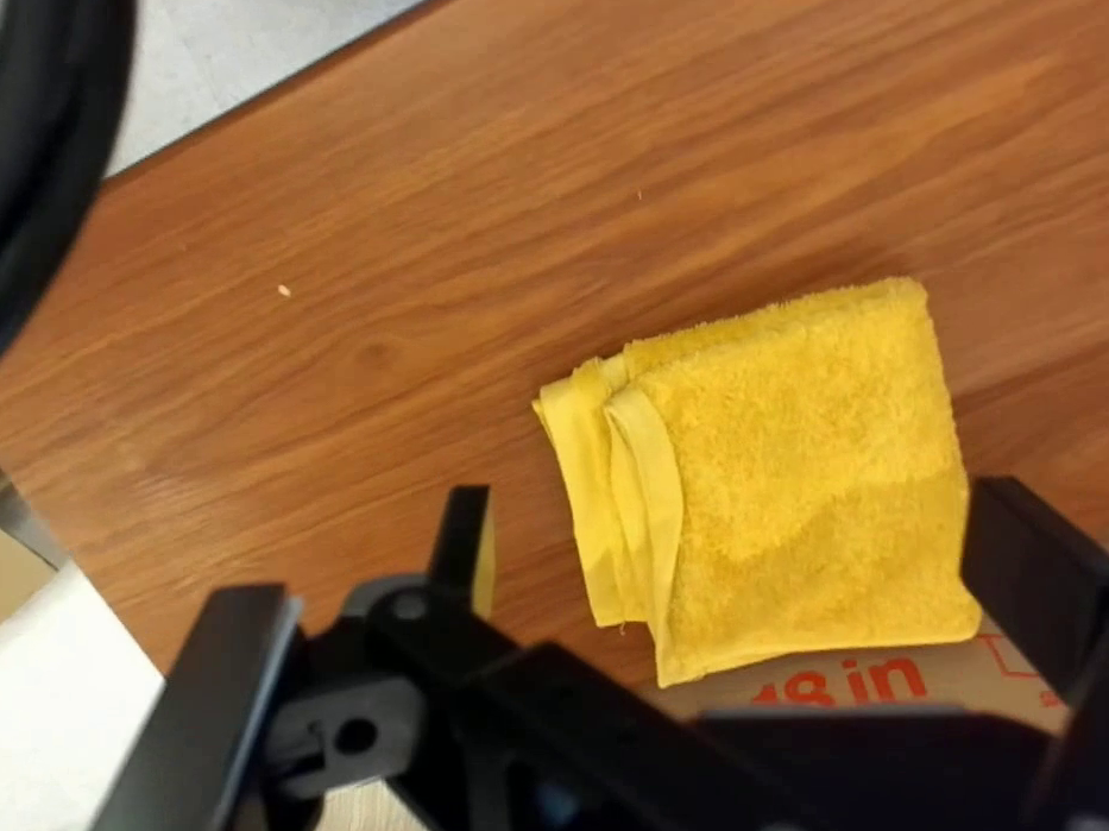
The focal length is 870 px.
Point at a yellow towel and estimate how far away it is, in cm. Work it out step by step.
Pixel: (754, 440)
Edges: (576, 534), (958, 452)
Size in pixels = √((958 − 576)² + (534 − 452)²) = 391 px
Real size ≈ 18.1 cm
Distance = focal length × real size / size in pixels = 870 × 18.1 / 391 = 40.3 cm
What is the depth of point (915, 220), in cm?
37.5
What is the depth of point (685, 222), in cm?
38.3
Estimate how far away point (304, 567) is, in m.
0.470
